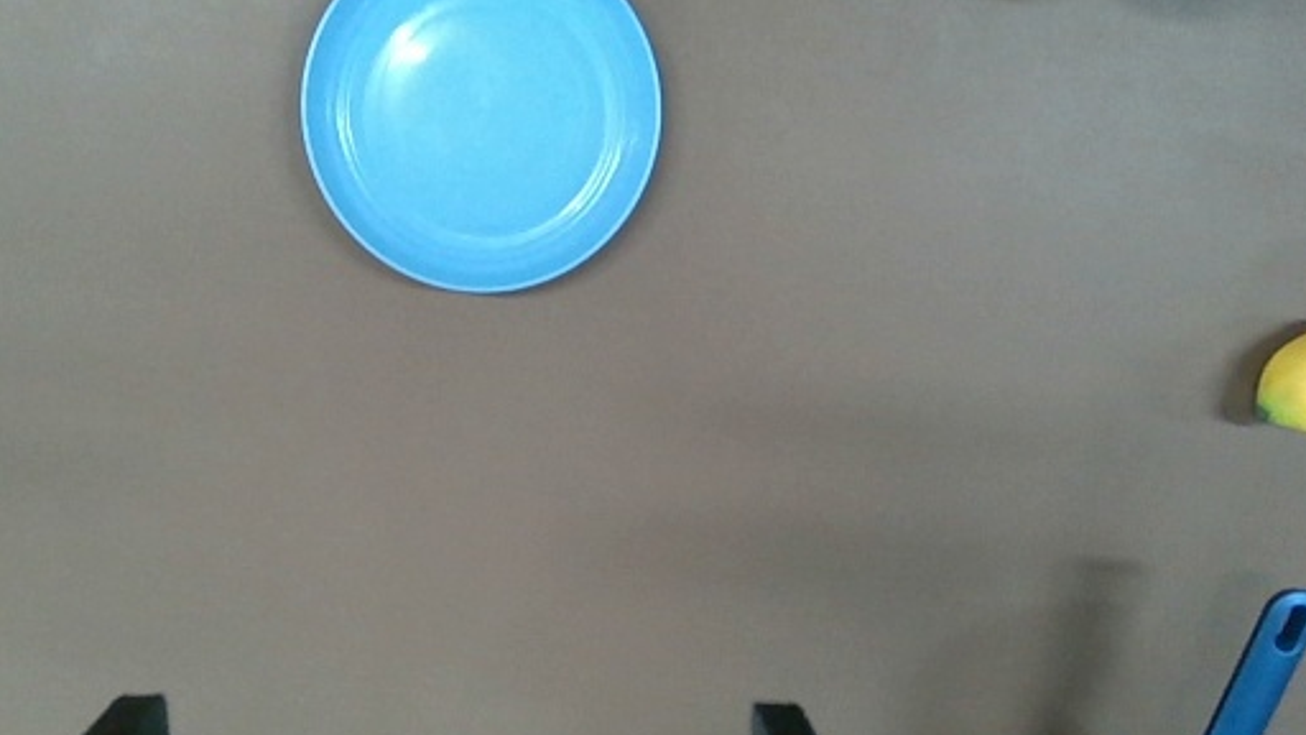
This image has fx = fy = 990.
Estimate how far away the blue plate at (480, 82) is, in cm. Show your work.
Physical span ≈ 19.9 cm
Opposite edges: (302, 108), (659, 108)
Apparent span = 659 - 302 = 357 px
Depth = focal length · physical span / apparent span = 990 · 19.9 / 357 = 55.2 cm
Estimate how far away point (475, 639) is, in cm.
63.9
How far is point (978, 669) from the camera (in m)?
0.649
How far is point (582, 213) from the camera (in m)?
0.569
